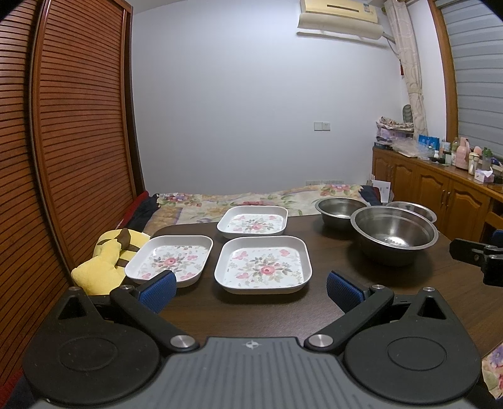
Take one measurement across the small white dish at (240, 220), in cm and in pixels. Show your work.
Physical size ≈ 15.9 cm
Opposite edges: (218, 223), (287, 218)
Size in the image = √((287 − 218)² + (223 − 218)²) = 69 px
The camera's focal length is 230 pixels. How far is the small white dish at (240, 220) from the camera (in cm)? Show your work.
Distance from the camera = focal length × physical size / size in the image = 230 × 15.9 / 69 = 53.0 cm
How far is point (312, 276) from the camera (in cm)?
35.7
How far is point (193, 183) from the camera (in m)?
2.328
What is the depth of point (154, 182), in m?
2.312
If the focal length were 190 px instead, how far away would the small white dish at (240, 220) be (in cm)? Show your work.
Distance from the camera = focal length × physical size / size in the image = 190 × 15.9 / 69 = 43.8 cm
